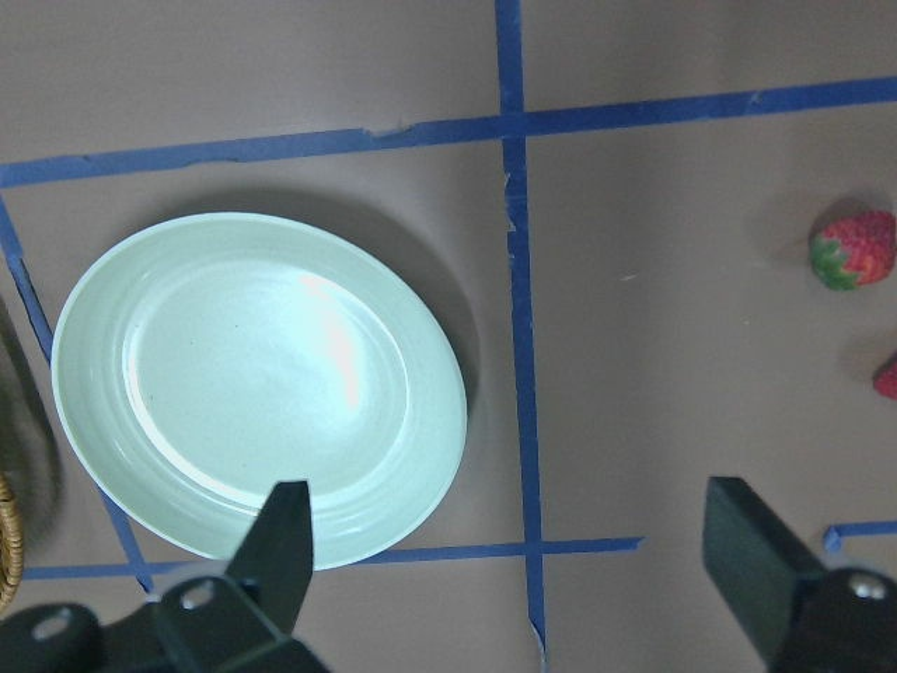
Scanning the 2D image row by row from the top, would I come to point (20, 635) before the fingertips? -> No.
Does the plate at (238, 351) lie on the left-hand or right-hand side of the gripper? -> The answer is left.
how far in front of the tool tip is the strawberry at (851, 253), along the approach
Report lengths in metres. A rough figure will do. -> I'd say 0.13 m.
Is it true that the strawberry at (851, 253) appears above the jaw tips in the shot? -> Yes.
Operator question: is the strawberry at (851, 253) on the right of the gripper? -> Yes.
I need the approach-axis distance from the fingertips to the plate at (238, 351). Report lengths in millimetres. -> That'd be 160 mm.
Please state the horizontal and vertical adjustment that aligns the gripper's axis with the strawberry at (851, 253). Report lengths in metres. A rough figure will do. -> Move 0.15 m to the right and 0.05 m up.
